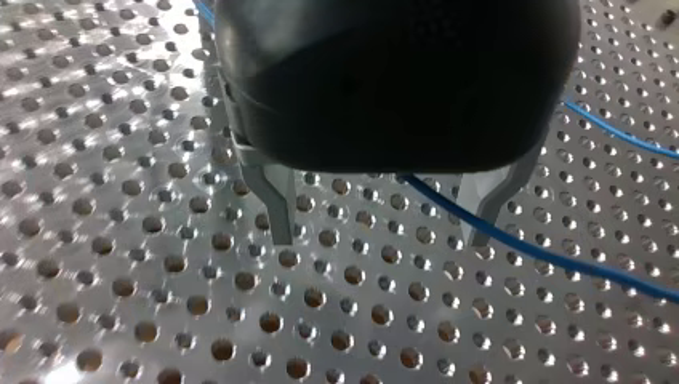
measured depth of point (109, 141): 21.3 centimetres
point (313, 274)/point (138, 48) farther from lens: point (138, 48)
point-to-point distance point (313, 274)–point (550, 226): 11.9 centimetres
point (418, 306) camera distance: 20.3 centimetres
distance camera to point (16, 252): 18.3 centimetres
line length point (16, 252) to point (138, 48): 11.4 centimetres
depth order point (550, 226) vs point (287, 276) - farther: point (550, 226)
